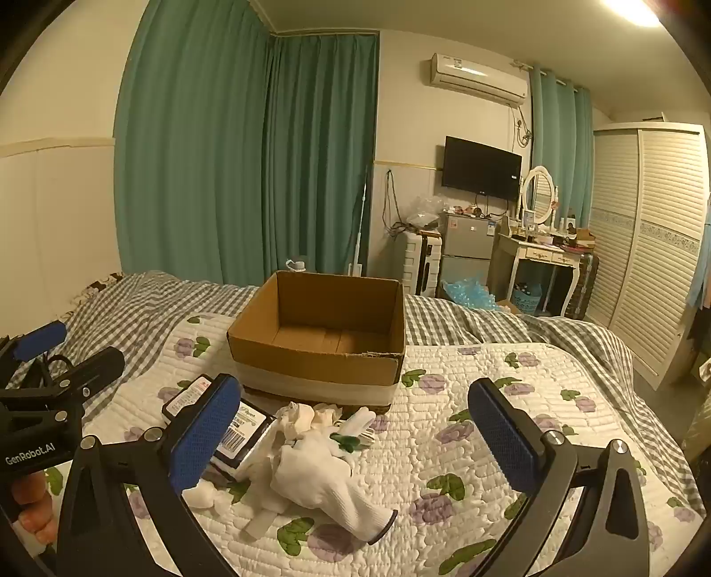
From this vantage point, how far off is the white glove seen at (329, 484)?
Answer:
Approximately 0.196 m
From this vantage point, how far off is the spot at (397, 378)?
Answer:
Approximately 0.316 m
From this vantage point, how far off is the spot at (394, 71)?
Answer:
Approximately 1.692 m
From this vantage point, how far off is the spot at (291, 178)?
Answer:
Approximately 2.083 m
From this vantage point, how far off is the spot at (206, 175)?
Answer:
Approximately 1.239 m
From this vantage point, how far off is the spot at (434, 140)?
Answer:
Approximately 1.893 m
